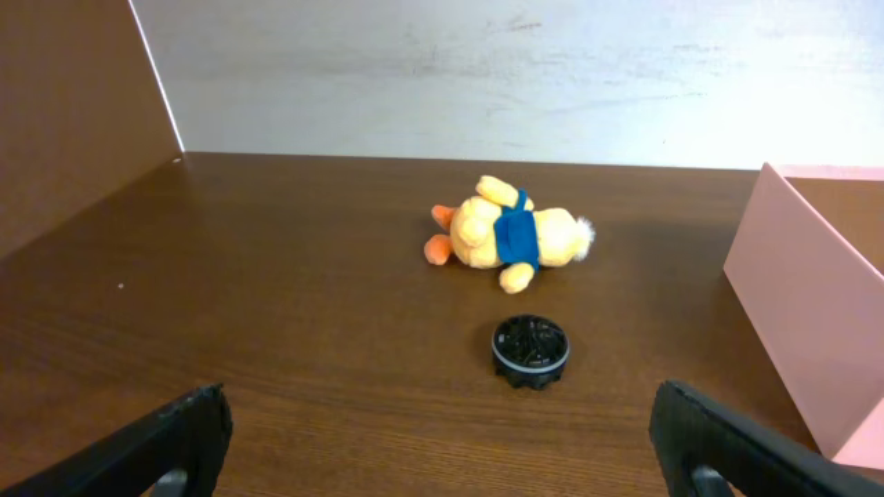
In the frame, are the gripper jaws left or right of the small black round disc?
left

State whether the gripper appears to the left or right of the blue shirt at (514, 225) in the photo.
left

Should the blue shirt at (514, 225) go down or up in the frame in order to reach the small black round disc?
down

